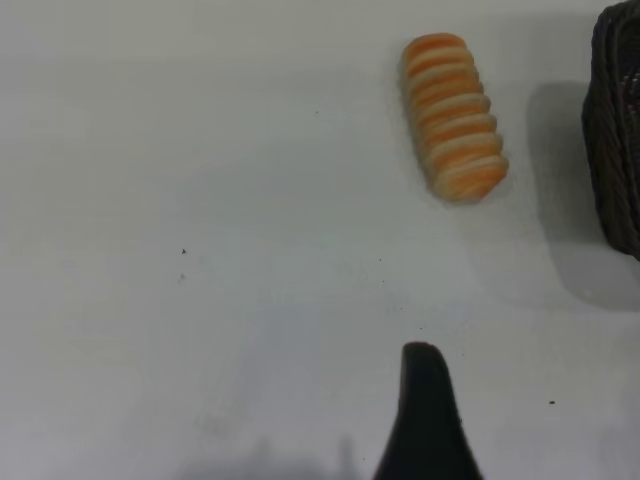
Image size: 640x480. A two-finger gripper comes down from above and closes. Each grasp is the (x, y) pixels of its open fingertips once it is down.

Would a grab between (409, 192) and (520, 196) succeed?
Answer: No

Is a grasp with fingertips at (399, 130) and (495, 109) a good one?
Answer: Yes

